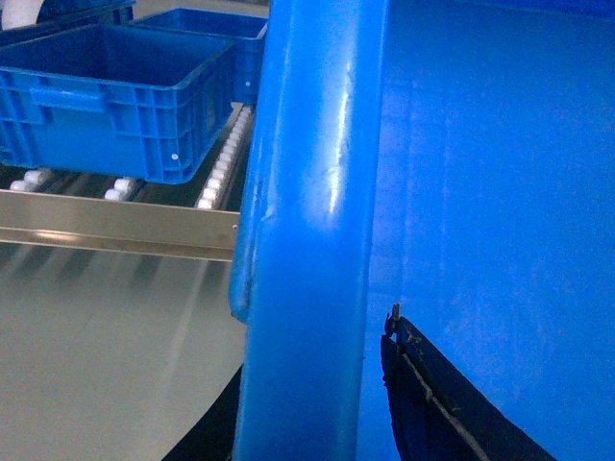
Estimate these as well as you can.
Is the camera more than 5 inches away from the point at <472, 282>?
Yes
please estimate depth for the point at <478, 122>
Roughly is fine.
That's 9 inches.
Camera-to-point at <552, 413> range? Roughly is fine.
Estimated at 8 inches.
I'm wondering how far the point at <336, 356> is from the point at <478, 122>. Roughly is fine.
Around 8 inches, point to point.
